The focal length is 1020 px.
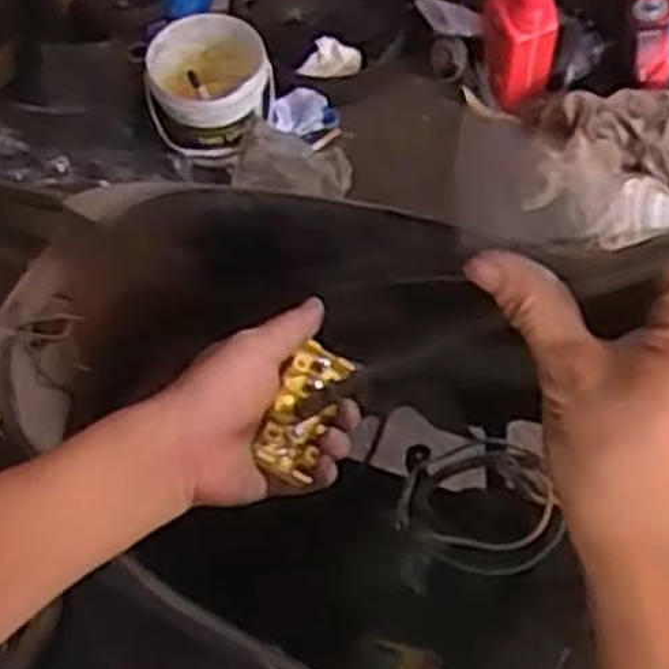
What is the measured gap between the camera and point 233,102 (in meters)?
1.409

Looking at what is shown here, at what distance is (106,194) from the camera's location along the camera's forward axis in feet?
2.101

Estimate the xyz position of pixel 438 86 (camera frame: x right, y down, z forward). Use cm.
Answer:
(15.3, -36.7, 155.7)

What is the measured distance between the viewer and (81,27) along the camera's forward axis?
5.016 feet

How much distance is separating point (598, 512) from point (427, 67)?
4.173 ft

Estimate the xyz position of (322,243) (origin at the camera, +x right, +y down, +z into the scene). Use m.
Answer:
(-0.008, -0.061, 0.690)

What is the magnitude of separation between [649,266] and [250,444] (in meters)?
0.266

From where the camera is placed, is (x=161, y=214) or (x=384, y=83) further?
(x=384, y=83)

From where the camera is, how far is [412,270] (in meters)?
0.696

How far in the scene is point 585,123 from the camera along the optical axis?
143.1 cm

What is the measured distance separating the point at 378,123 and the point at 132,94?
14.60 inches

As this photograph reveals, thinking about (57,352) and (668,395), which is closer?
(668,395)

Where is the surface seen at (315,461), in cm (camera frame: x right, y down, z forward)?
(-1.1, 7.1, 56.8)

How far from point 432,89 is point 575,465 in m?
1.268

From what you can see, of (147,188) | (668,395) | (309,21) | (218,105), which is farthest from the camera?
(309,21)

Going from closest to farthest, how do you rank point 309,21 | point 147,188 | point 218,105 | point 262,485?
point 262,485 < point 147,188 < point 218,105 < point 309,21

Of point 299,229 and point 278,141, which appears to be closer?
point 299,229

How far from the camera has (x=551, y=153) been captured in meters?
1.415

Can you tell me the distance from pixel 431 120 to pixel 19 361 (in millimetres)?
998

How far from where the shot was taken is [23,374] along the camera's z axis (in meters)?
0.666

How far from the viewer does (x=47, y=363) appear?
68.0 cm

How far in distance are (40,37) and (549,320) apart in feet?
4.274

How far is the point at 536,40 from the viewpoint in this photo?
56.18 inches
